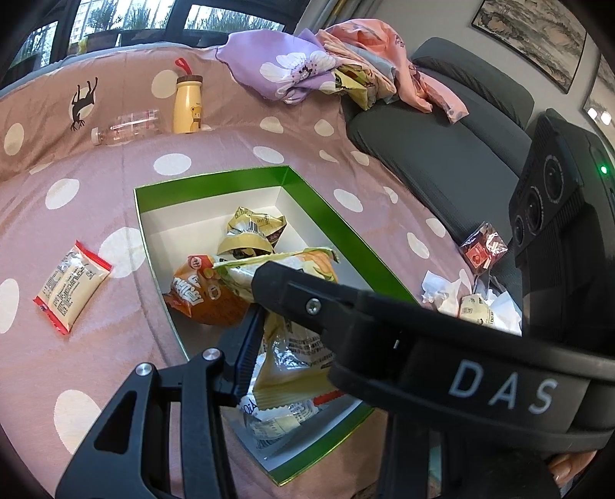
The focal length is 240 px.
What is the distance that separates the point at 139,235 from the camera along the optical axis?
223mm

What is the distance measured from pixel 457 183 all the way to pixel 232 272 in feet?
2.269

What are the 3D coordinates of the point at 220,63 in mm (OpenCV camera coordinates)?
(-203, -437, 390)

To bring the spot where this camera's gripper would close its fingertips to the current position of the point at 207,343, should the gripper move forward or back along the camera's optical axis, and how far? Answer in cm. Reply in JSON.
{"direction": "forward", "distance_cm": 5.3}

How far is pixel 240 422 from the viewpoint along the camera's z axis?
0.149m

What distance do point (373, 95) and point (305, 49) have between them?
0.284m

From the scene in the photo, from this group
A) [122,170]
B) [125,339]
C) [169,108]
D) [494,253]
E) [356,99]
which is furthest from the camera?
[356,99]

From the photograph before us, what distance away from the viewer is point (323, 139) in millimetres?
646

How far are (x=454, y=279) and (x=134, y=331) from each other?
550 mm

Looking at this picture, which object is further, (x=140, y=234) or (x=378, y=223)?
(x=378, y=223)

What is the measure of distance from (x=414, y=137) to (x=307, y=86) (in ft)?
1.195

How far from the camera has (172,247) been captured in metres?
0.233

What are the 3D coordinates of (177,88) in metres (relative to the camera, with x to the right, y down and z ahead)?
(-0.281, -0.353, 0.362)

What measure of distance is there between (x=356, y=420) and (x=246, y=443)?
9.2 centimetres

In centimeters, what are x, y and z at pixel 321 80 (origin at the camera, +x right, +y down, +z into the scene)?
(3.6, -43.7, 49.1)

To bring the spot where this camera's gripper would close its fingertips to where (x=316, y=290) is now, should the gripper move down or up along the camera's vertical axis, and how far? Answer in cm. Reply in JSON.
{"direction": "up", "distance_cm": 2.2}

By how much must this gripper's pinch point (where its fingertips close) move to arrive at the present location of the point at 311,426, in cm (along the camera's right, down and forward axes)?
(0.4, 11.0, 2.4)

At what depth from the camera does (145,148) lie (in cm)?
32.5

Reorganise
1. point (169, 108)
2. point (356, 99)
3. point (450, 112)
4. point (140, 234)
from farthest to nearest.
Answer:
point (356, 99), point (450, 112), point (169, 108), point (140, 234)

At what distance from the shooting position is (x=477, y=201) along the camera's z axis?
54.6 centimetres

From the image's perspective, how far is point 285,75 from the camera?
43.0cm

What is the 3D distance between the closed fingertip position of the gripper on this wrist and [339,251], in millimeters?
150

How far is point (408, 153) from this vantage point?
2.066 ft

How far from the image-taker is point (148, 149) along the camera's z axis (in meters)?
0.327

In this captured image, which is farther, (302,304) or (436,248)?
(436,248)

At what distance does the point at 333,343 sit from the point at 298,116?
0.688 meters

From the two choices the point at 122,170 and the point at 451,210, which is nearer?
the point at 122,170
